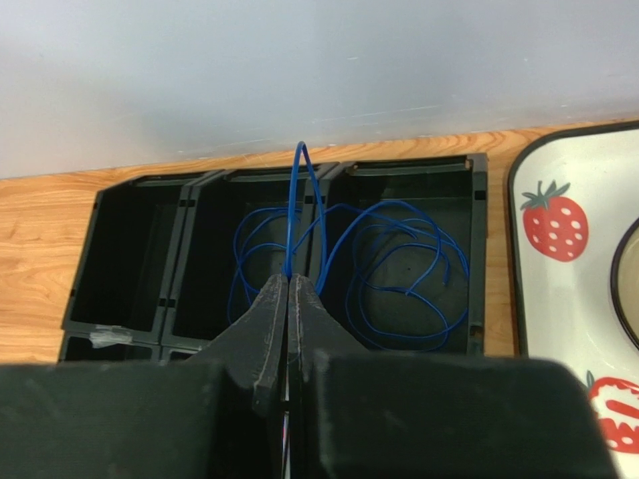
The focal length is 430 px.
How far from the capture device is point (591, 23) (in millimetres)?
256

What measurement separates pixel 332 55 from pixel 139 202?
28.0 cm

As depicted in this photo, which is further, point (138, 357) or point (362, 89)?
point (138, 357)

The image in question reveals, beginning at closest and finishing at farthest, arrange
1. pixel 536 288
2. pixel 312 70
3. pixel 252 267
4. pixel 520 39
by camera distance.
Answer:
pixel 520 39
pixel 312 70
pixel 536 288
pixel 252 267

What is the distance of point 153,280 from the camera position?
0.46 m

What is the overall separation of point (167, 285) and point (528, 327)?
0.28 m

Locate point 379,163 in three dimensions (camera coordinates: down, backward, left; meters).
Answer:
(-0.065, -0.374, -0.050)

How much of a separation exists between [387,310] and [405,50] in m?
0.20

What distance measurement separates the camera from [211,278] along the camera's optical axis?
392mm

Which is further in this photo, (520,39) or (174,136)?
(174,136)

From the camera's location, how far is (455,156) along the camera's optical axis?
35.3 centimetres

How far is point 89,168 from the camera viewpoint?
54.5cm

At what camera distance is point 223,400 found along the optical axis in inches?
1.54

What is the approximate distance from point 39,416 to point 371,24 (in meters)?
0.28

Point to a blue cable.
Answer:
(292, 195)

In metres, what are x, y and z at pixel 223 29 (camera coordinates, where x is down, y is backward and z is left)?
(-0.137, -0.276, 0.063)

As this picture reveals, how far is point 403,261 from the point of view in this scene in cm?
37.6

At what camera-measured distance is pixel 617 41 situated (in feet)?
0.88
